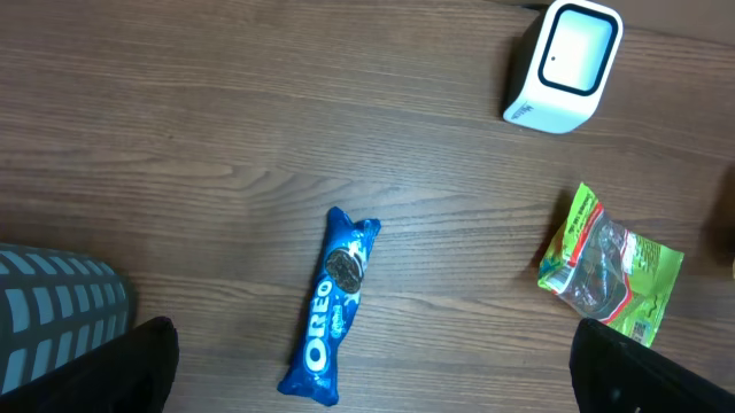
(1) how much do we translate the arm in the plane at right angles to the fingers to target the blue Oreo pack located at (310, 380)
Give it in mm. Roughly is fine. Leave out the unit. Positive means right and down.
Solution: (-56, 235)
(2) Would the green packet located at (609, 270) remain out ahead of the end effector after it moves 150 mm forward? Write 1 for yes and 0 for no.
Solution: 1
(3) What's the forward offset of the blue Oreo pack located at (310, 380) from the fingertips along the tool axis? Give it in mm. Roughly is fine. Leave out the unit.
Solution: 178
(4) Looking at this frame, should the TCP go left to align with the green packet located at (609, 270)? Write 1 for yes and 0 for no.
Solution: 0
